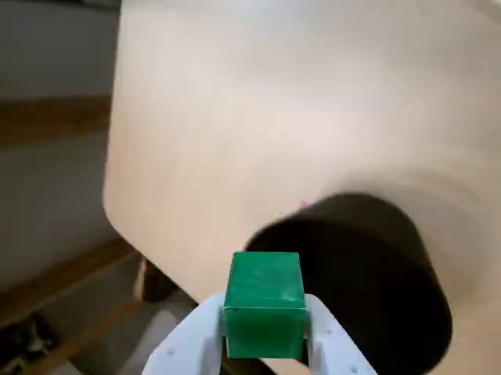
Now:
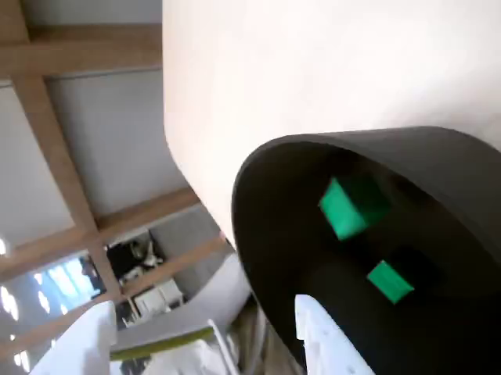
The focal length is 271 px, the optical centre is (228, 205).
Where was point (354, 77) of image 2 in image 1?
[280, 153]
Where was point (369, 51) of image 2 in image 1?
[287, 139]
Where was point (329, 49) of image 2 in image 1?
[261, 135]
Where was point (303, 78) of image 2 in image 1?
[244, 152]
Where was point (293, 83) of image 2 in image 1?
[237, 155]
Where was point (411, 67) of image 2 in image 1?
[314, 149]
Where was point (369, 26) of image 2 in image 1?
[286, 124]
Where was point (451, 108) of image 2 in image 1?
[340, 172]
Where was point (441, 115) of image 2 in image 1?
[335, 176]
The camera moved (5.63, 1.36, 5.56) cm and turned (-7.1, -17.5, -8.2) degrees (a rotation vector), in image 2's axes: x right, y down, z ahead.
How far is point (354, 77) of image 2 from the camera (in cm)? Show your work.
Same point in image 1: (280, 153)
Lens distortion: small
Without the rotation = (280, 153) rotated by (7.1, 17.5, 8.2) degrees = (389, 124)
Parallax in y = 124 - 77 = 47 px
Pixels from centre = 124 - 205 = -81 px
Depth = (focal length * move down - pixels from centre * move ahead) / parallax = (271 * 1.36 - (-81) * 5.56) / 47 = (368.56 - (-450.36)) / 47 = 818.92 / 47 = 17.4 cm
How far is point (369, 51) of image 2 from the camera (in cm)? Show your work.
Same point in image 1: (287, 139)
Lens distortion: small
Without the rotation = (287, 139) rotated by (7.1, 17.5, 8.2) degrees = (401, 108)
Parallax in y = 108 - 51 = 57 px
Pixels from centre = 108 - 205 = -97 px
Depth = (focal length * move down - pixels from centre * move ahead) / parallax = (271 * 1.36 - (-97) * 5.56) / 57 = (368.56 - (-539.32)) / 57 = 907.88 / 57 = 15.9 cm
